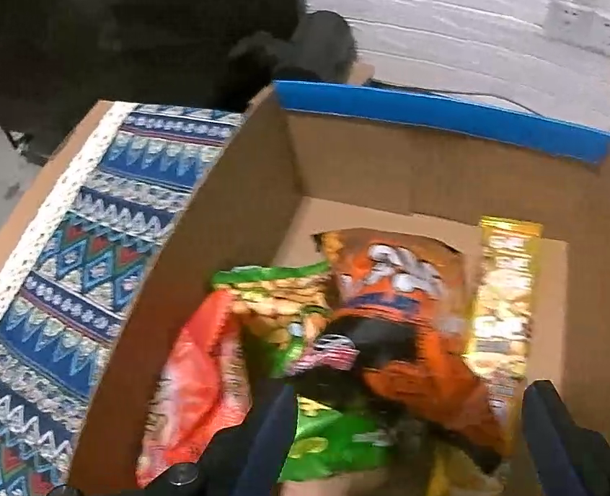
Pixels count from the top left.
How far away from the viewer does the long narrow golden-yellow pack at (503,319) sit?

23.9 cm

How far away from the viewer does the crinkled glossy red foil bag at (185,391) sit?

21.1 cm

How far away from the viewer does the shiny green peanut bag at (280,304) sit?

24.3 cm

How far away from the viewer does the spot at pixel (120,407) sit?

18.6 cm

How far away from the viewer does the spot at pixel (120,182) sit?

40.8 cm

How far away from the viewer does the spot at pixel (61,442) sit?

26.3 cm

